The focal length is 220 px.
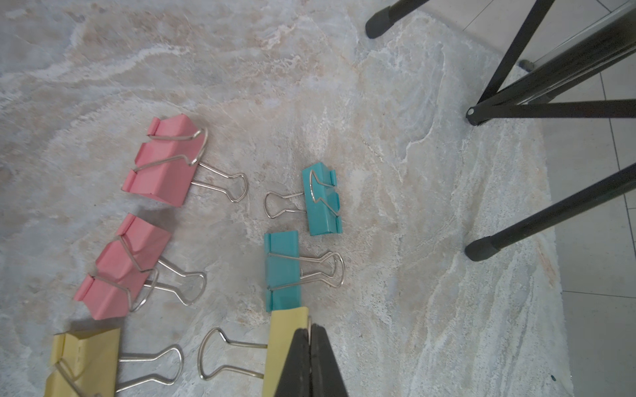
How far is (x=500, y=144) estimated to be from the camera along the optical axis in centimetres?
28.2

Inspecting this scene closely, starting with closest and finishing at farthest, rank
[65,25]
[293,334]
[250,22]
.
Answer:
[293,334] < [65,25] < [250,22]

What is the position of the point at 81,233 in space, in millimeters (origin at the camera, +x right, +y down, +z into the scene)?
(-136, 13, 134)

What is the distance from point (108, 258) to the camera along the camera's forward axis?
0.13m

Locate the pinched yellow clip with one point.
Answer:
[286,343]

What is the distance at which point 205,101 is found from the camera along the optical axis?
17.1 centimetres

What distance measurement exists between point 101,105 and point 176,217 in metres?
0.09

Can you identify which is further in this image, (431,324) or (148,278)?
(431,324)

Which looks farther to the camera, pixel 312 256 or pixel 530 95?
pixel 530 95

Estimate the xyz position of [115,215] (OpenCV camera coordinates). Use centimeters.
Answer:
(-12.1, 0.3, 14.1)

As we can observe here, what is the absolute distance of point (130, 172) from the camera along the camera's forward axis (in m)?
0.14

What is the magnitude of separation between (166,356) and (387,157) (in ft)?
0.74

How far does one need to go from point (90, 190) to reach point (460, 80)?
38.0cm

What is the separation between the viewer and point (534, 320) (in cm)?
24.9

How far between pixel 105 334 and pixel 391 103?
28.2 cm

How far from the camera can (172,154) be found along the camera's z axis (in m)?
0.14

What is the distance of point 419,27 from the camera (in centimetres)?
26.9

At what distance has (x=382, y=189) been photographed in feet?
0.69
